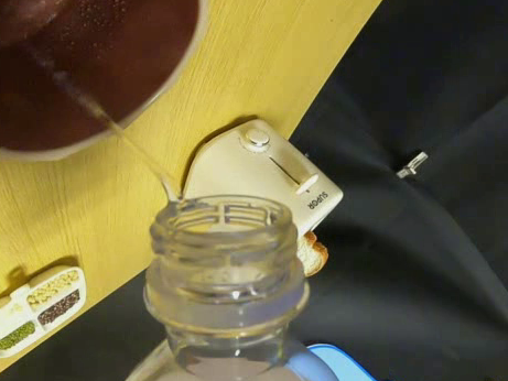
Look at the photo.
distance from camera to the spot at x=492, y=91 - 78.0 cm.
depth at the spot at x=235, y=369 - 7.5 cm.
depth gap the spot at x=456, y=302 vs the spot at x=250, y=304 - 82.5 cm.
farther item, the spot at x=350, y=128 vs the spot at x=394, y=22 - The spot at x=350, y=128.
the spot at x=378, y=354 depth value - 73.2 cm.
